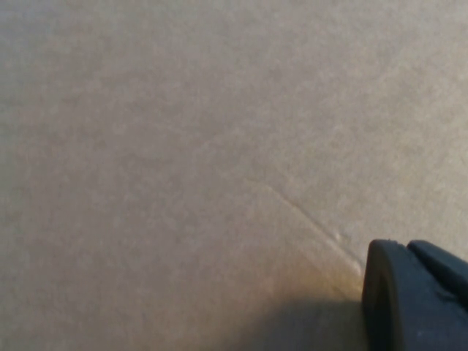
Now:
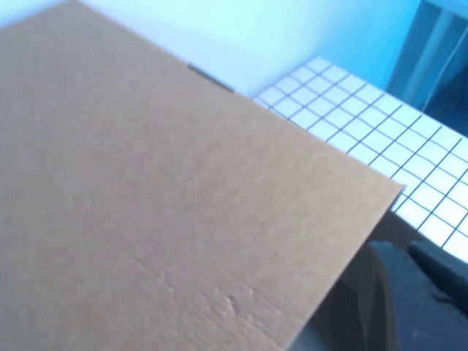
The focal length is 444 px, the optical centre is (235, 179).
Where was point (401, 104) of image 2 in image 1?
out of view
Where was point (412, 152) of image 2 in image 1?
out of view
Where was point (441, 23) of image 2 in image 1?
out of view
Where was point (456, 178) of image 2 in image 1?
out of view
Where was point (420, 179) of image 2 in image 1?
out of view
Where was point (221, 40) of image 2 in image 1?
out of view
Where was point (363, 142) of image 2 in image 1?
out of view
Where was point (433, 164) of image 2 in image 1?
out of view
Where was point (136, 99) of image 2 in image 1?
out of view
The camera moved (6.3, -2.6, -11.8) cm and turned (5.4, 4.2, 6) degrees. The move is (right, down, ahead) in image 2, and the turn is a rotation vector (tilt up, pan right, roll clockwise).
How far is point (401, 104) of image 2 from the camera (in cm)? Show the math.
In image 1: out of view, so can't triangulate
Depth by eye: about 82.2 cm
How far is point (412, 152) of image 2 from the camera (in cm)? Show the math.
In image 1: out of view, so can't triangulate
Depth by eye: about 74.4 cm
